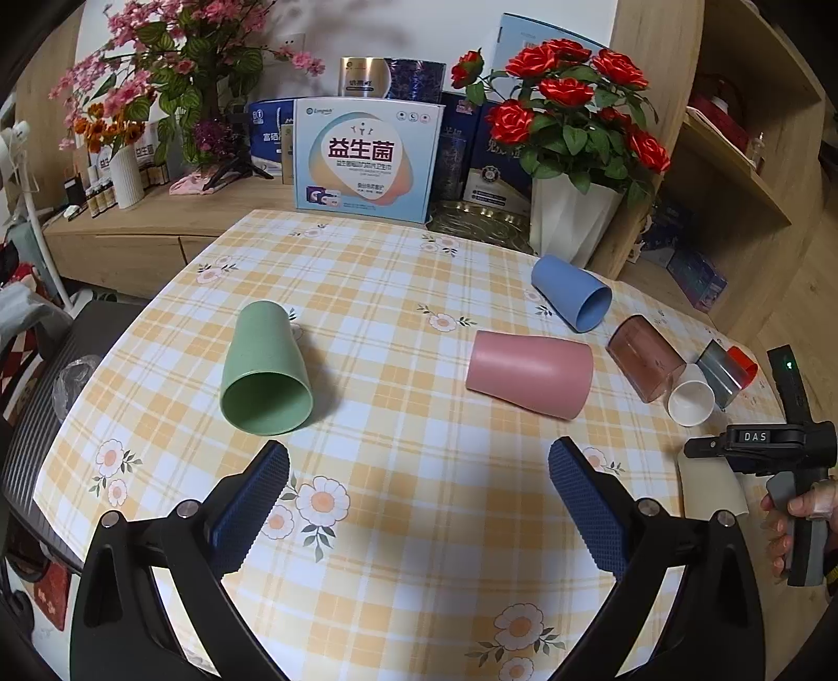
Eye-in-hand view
Which side of the white cup at column 691, row 401, left or right as the camera sees it, would you poke so that it slides farther from the green cup at column 266, row 388?
A: left B: right
Answer:
A
Which way should the gripper drift, right or left, to bump into the green cup at column 266, row 388?
A: right B: left
Answer:
B
A mislabeled point sits on the pink cup at column 542, row 374 although it was supposed to mark the white cup at column 691, row 401. Is the mistake an offset to the right or left?
A: left B: right
Answer:
A
